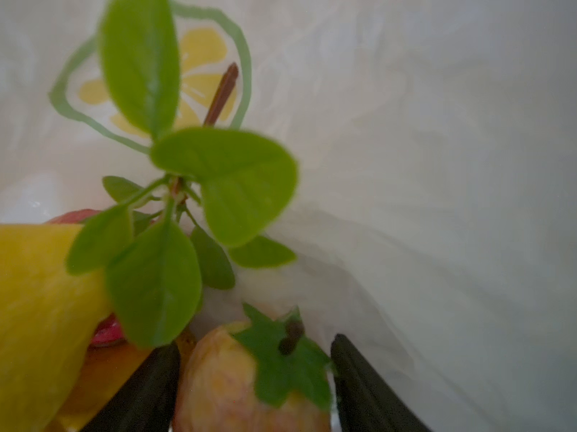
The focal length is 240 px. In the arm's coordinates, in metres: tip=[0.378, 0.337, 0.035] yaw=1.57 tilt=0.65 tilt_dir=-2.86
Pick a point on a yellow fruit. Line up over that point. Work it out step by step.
Yellow fruit: at (219, 404)
Where the gripper would land: (251, 349)
Offset right in the picture ≈ -0.004 m
Offset up in the picture ≈ -0.005 m
Picture right, in the arm's axes = (cos(yaw), sin(yaw)) = (cos(1.57), sin(1.57)) = (0.001, 1.000)
Picture up, in the arm's axes = (-sin(yaw), cos(yaw)) = (-1.000, 0.001)
Move = offset right × picture right + offset up × picture up = -0.004 × (0.001, 1.000) + (-0.005) × (-1.000, 0.001) = (0.005, -0.004) m
Target = tip + move = (0.378, 0.337) + (0.005, -0.004) = (0.383, 0.333) m
Length of the move = √(0.005² + (-0.004)²) = 0.006 m
Lined up already (within 0.02 m)? 0.006 < 0.02, so yes
